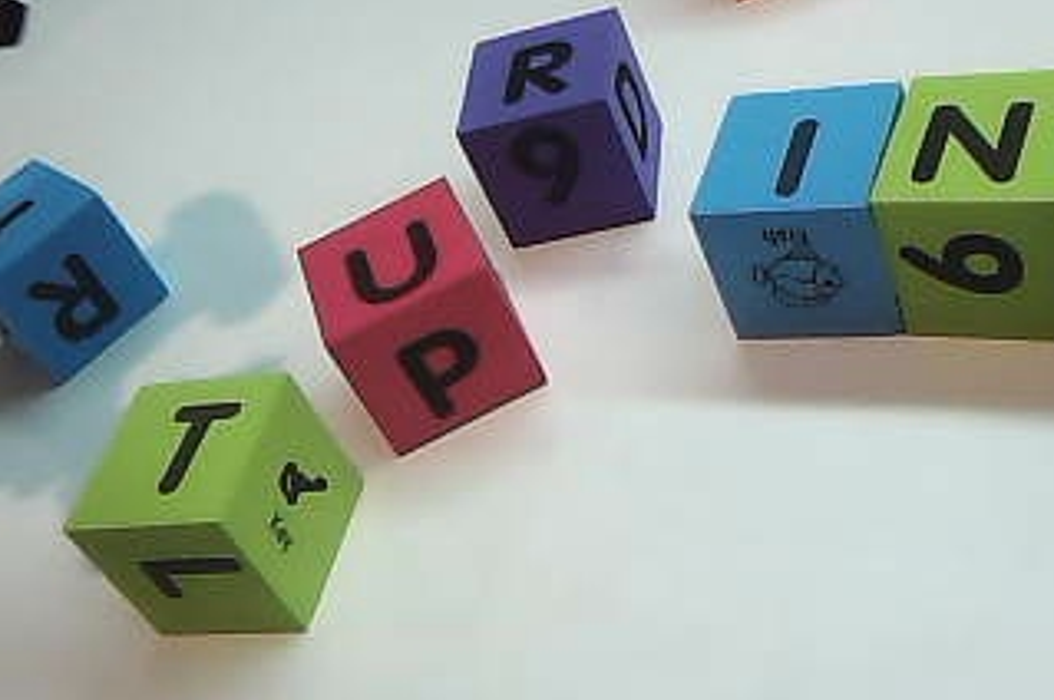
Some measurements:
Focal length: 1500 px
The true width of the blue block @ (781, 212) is 4.8 centimetres.
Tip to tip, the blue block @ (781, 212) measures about 7.0 centimetres.
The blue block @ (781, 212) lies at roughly 39.5 centimetres from the camera.
